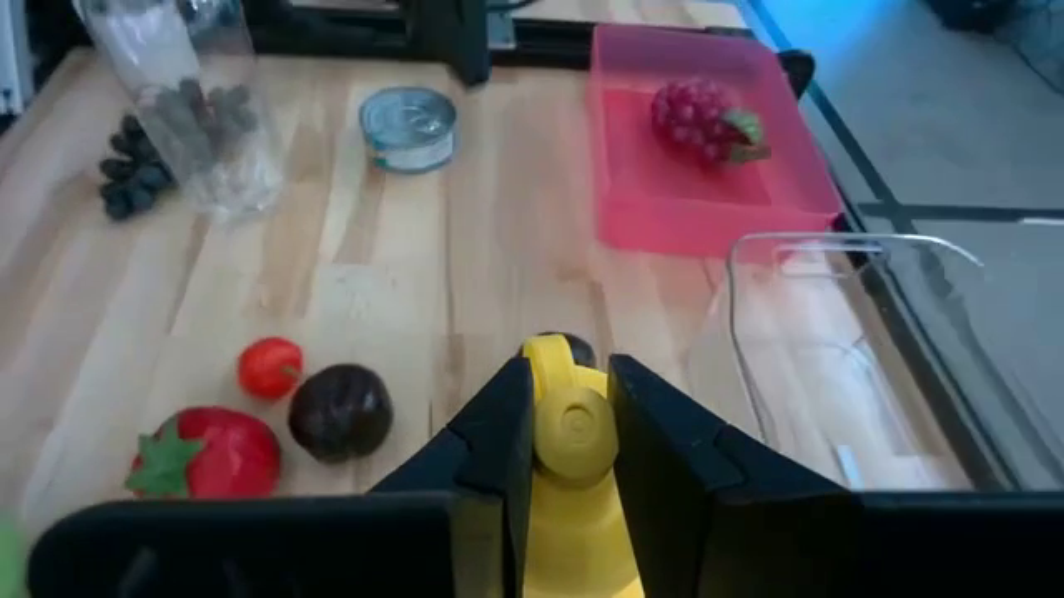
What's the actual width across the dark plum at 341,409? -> 5.4 centimeters, roughly.
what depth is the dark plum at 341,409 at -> Looks like 29.4 centimeters.
